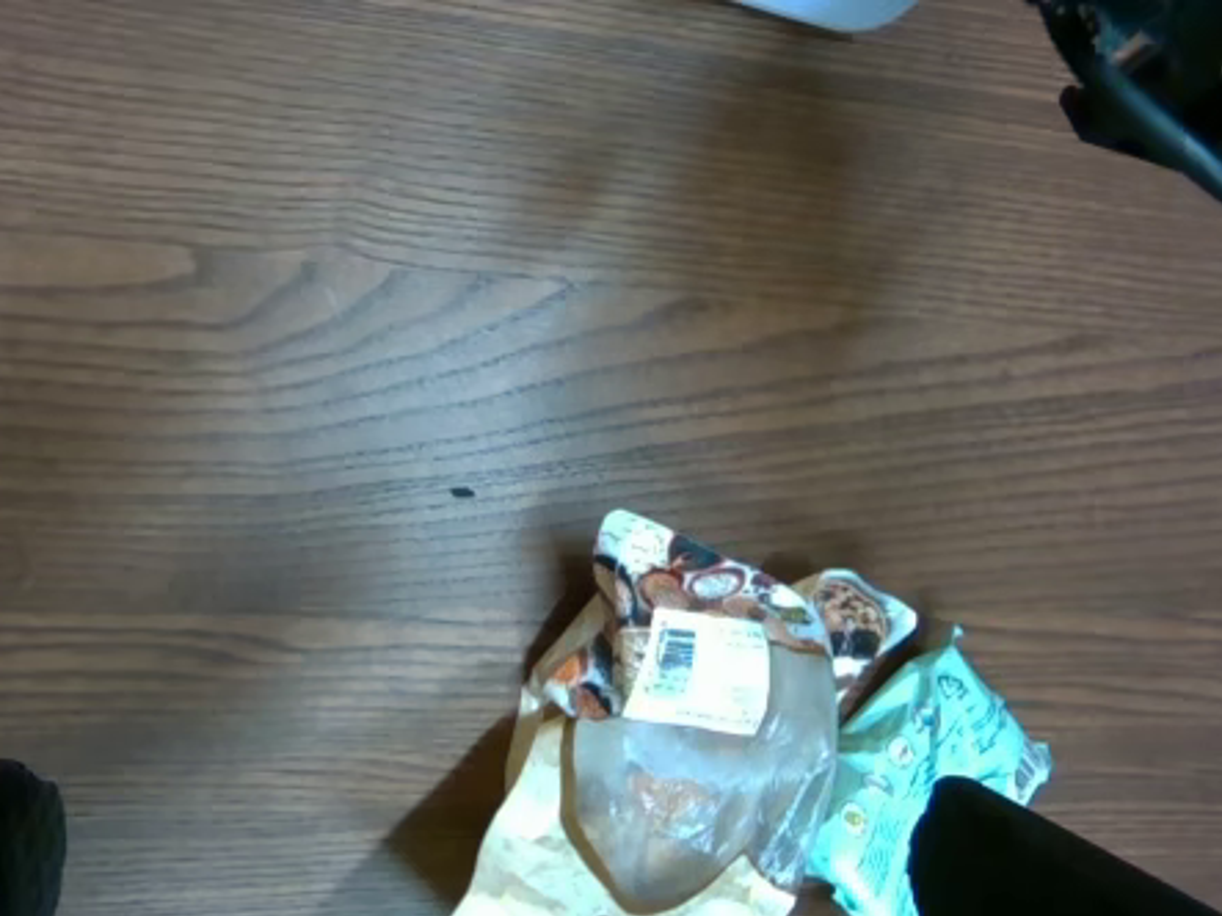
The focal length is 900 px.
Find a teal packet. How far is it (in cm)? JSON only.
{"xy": [933, 729], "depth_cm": 34.8}
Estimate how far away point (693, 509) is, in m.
0.343
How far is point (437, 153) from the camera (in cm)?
31.4
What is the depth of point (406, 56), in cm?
31.0
